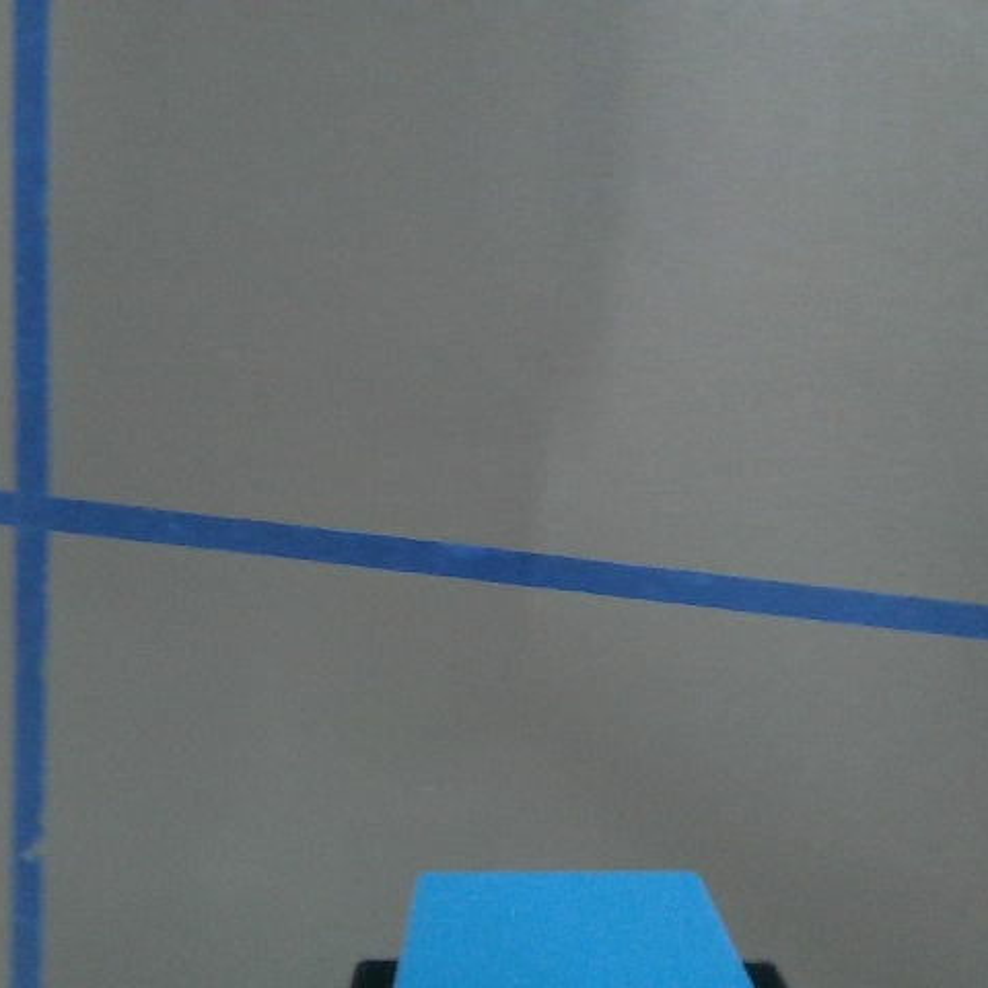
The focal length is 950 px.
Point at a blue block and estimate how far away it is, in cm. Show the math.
Position in the image: (492, 927)
Edges: (408, 930), (725, 930)
Size in pixels = 725 - 408 = 317 px
Real size: about 4.7 cm
Distance from the camera = focal length * real size / size in pixels = 950 * 4.7 / 317 = 14.1 cm
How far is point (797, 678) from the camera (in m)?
0.27
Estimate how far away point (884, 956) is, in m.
0.28
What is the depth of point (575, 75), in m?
0.26
